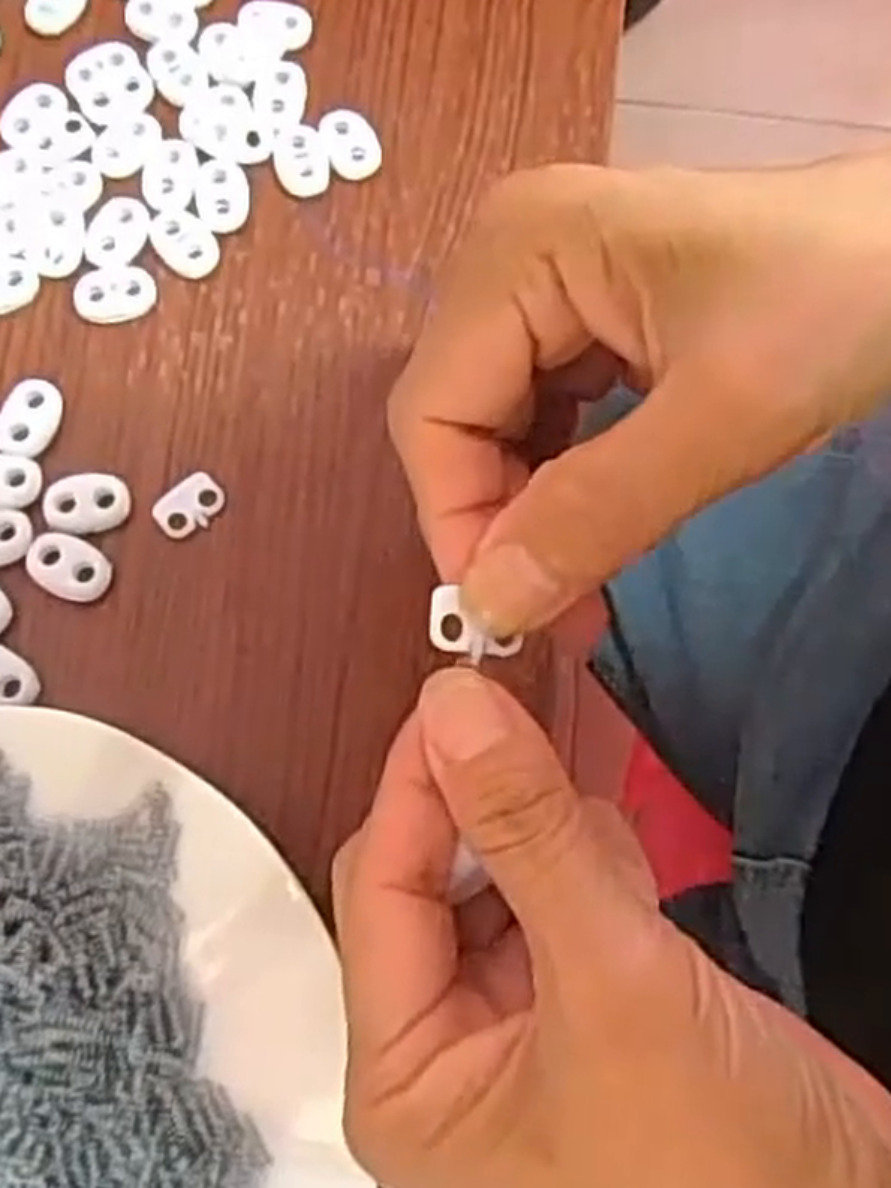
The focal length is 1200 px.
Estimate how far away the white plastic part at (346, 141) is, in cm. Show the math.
Endpoints: (337, 109), (365, 180)
True size ≈ 2.3 cm
Apparent size = sqrt((365 - 337)^2 + (180 - 109)^2) = 76 px
Distance from the camera = focal length * true size / apparent size = 1200 * 2.3 / 76 = 36.3 cm
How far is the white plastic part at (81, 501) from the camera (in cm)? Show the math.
Endpoints: (41, 505), (132, 505)
True size ≈ 2.4 cm
Apparent size = 132 - 41 = 91 px
Distance from the camera = focal length * true size / apparent size = 1200 * 2.4 / 91 = 31.6 cm
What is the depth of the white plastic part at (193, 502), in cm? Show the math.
Endpoints: (161, 532), (218, 484)
True size ≈ 2.0 cm
Apparent size = sqrt((218 - 161)^2 + (532 - 484)^2) = 75 px
Distance from the camera = focal length * true size / apparent size = 1200 * 2.0 / 75 = 32.0 cm
